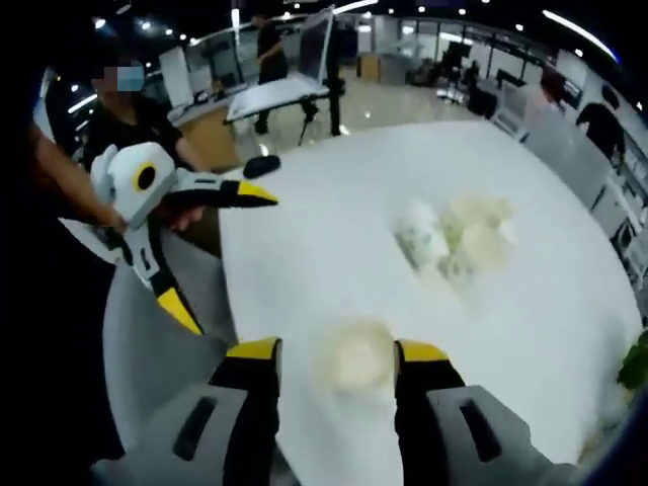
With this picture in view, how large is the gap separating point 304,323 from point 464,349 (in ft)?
0.74

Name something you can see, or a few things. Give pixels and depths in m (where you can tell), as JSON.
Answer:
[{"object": "dark computer mouse", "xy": [265, 161], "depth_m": 0.481}, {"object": "person", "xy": [122, 110]}]

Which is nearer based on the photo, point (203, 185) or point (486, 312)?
point (203, 185)

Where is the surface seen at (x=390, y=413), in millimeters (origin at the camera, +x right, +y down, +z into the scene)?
(68, 203, 194)

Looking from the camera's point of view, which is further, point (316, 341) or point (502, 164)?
point (502, 164)

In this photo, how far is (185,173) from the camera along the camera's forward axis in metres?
0.20

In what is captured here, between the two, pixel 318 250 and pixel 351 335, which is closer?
pixel 351 335

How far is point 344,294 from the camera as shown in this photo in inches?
11.68

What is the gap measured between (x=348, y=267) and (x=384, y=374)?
16.2 centimetres

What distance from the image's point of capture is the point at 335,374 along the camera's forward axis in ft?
0.76

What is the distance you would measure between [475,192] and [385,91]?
4.52 metres

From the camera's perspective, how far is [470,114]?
9.813ft

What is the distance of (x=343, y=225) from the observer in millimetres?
371

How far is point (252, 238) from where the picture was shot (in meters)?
0.37

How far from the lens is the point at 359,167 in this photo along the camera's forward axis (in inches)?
18.66

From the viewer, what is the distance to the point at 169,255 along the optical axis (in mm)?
239

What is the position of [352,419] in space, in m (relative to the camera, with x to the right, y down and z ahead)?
(0.022, 0.208, 0.194)

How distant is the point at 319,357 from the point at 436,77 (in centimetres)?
583.7
